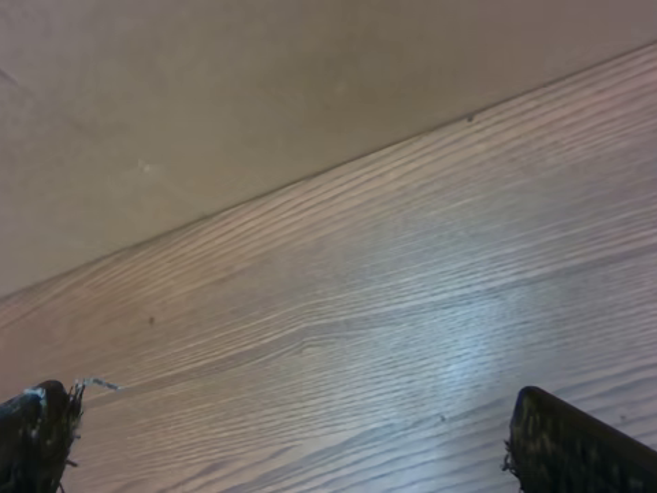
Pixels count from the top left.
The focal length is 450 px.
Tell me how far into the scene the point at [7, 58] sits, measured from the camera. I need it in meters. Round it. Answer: 0.27 meters.
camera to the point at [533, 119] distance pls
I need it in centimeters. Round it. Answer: 42 centimeters.
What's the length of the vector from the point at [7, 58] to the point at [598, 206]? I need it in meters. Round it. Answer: 0.46 meters.
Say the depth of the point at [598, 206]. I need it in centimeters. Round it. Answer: 39 centimeters.
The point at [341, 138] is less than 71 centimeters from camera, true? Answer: Yes.
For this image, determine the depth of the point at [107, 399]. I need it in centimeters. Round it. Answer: 48 centimeters.
